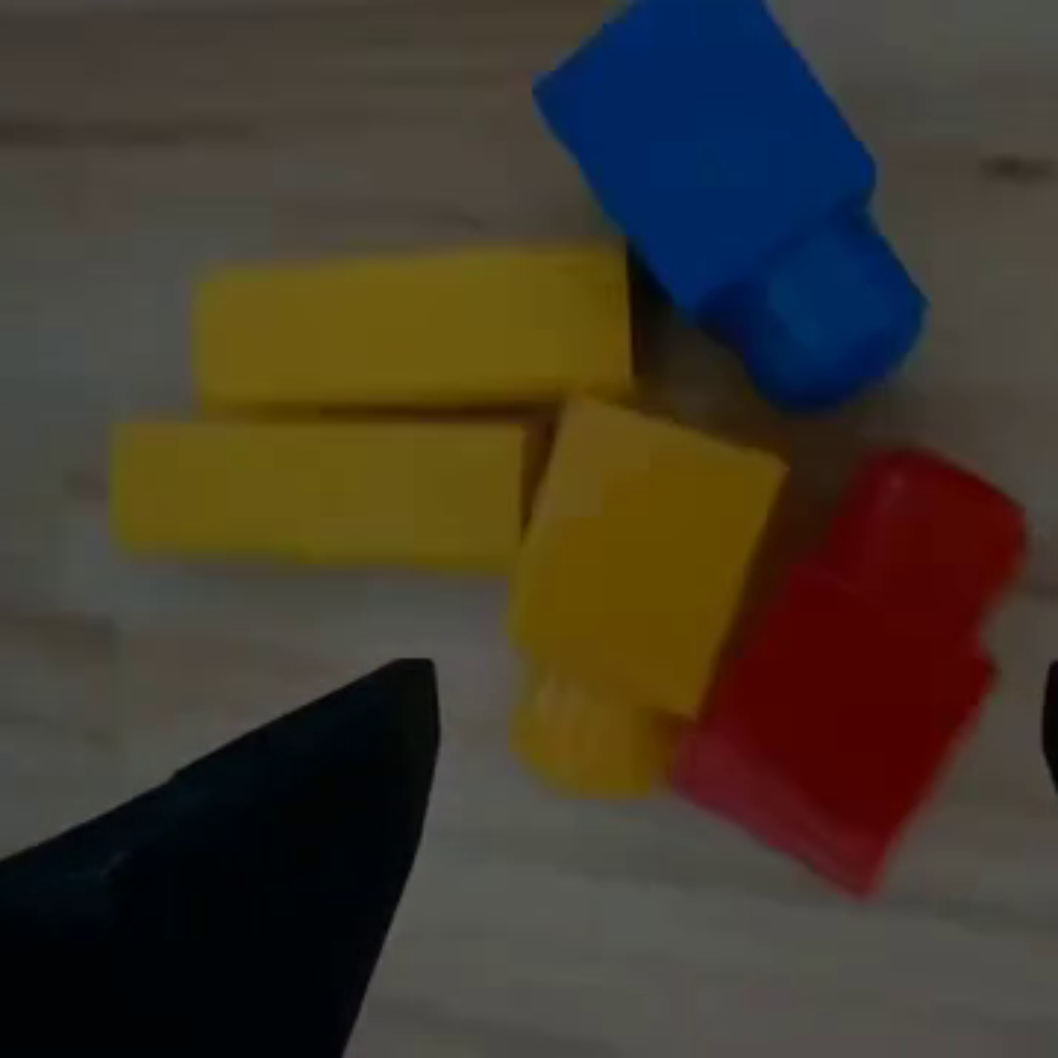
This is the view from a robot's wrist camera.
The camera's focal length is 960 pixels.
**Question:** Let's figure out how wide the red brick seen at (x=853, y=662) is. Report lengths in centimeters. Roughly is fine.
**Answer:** 3 cm.

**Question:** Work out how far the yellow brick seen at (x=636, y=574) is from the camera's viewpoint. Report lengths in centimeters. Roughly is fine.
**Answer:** 13 cm.

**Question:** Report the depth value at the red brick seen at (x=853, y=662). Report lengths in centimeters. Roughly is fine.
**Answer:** 13 cm.

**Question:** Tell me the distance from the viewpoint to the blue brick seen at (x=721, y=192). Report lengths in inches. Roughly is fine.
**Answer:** 5 in.

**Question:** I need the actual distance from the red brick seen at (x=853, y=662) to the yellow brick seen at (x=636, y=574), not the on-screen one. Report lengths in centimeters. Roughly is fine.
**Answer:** 3 cm.

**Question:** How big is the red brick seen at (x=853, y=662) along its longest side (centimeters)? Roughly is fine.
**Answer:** 6 cm.

